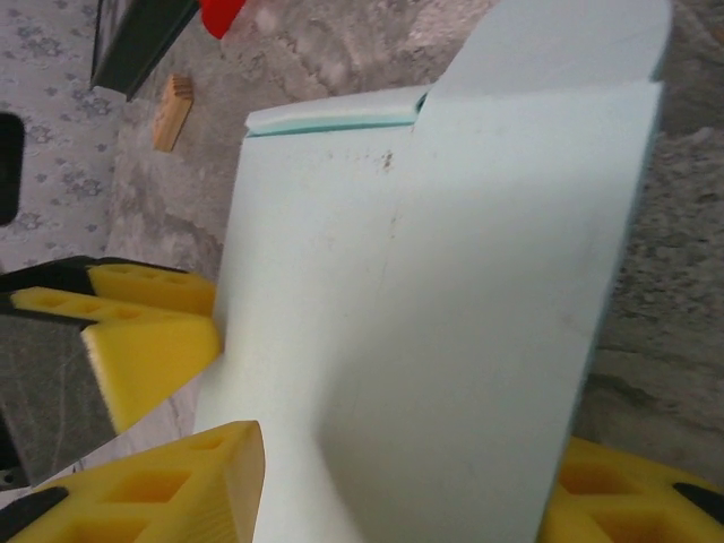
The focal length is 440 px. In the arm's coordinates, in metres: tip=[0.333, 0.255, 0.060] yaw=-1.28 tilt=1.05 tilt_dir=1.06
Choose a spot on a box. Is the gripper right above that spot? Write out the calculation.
Box: pixel (441, 283)
Spot straight below the gripper: (368, 439)
Offset right in the picture ≈ 0.028 m
Offset up in the picture ≈ 0.028 m
Picture right, in the arm's axes = (cos(yaw), sin(yaw)) = (cos(-1.28), sin(-1.28)) = (0.287, -0.958)
Picture up, in the arm's axes = (-sin(yaw), cos(yaw)) = (0.958, 0.287)
Move = offset right * picture right + offset up * picture up = 0.028 * (0.287, -0.958) + 0.028 * (0.958, 0.287) = (0.035, -0.019) m
Goal = tip + move = (0.333, 0.255) + (0.035, -0.019) = (0.368, 0.236) m
Distance to move = sqrt(0.035^2 + (-0.019)^2) = 0.040 m
Lined up (within 0.02 m)? 0.040 >= 0.02, so no
